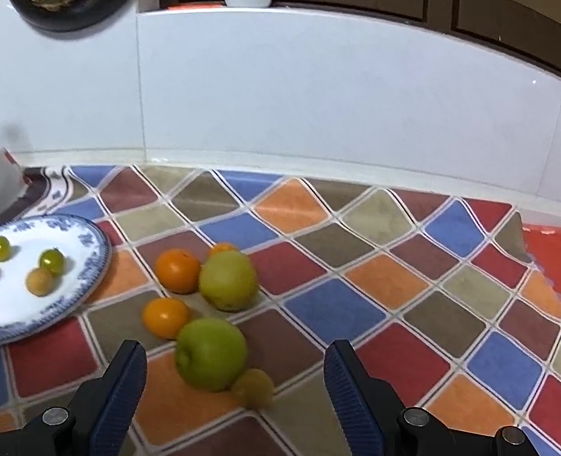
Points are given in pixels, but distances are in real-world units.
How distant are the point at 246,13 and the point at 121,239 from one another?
0.985ft

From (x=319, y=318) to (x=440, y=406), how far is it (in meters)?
0.127

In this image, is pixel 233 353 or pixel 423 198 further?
pixel 423 198

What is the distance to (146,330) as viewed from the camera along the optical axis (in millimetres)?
266

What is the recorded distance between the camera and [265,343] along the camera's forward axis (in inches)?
10.65

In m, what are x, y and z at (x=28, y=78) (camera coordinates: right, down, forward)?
(-0.356, -0.228, 0.393)

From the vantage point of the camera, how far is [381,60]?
1.263ft

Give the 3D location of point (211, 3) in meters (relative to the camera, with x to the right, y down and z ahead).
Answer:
(-0.081, -0.300, 0.402)

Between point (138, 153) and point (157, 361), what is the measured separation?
12.40 inches

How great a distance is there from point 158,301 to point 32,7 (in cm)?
40.6

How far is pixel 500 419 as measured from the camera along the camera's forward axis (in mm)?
211

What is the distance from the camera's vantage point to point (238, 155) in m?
0.456

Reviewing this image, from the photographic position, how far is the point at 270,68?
39.8 centimetres

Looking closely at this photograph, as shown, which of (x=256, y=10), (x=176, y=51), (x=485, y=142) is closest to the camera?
(x=256, y=10)

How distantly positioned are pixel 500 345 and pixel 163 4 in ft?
1.859

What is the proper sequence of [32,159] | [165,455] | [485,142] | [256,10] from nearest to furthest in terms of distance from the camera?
[165,455] → [256,10] → [485,142] → [32,159]

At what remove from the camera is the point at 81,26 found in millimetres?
353

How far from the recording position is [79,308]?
274mm

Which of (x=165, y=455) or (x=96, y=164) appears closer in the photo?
(x=165, y=455)

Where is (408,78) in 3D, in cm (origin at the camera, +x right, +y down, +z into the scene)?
(16.0, -18.2, 39.3)

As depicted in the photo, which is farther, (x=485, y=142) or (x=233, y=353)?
(x=485, y=142)

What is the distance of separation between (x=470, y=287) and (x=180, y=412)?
313 millimetres

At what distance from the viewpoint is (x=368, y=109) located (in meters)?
0.418
